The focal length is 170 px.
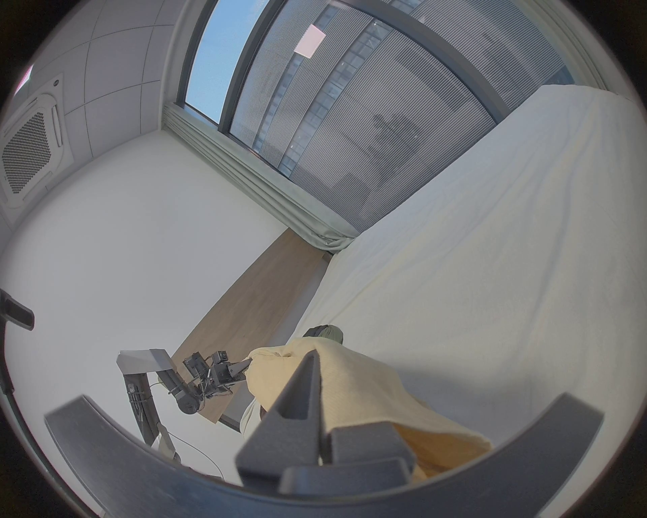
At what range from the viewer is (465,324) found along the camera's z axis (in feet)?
0.848

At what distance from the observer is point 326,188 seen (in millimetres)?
1352

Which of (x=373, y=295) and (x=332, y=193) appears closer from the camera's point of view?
(x=373, y=295)

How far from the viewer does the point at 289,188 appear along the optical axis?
50.59 inches

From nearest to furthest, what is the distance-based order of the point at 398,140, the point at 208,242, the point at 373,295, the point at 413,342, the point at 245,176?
the point at 413,342 → the point at 373,295 → the point at 398,140 → the point at 208,242 → the point at 245,176

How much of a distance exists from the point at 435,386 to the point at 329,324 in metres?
0.490

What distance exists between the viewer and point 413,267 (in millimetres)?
518

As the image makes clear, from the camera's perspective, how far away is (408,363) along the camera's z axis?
0.310m

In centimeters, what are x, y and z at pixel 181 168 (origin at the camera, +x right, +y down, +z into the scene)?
(-129.7, -83.8, 123.0)

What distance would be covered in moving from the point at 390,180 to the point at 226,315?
1.394m

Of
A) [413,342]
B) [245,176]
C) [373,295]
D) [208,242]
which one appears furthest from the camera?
[245,176]

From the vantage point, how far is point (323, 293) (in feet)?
3.544

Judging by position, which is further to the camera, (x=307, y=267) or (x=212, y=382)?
(x=307, y=267)

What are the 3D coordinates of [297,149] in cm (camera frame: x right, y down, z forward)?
(-19.4, -85.6, 121.7)

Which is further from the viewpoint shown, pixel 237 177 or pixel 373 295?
pixel 237 177

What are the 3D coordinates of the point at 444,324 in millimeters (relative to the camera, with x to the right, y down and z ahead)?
(246, 130, 300)

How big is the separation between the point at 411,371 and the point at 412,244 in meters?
0.449

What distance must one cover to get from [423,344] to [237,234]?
4.373 feet

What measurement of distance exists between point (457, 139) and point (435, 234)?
32.49 inches

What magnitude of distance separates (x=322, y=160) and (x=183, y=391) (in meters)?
1.460

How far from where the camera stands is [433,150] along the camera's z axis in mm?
882

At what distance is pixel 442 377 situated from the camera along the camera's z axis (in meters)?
0.230

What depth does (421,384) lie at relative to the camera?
252 millimetres
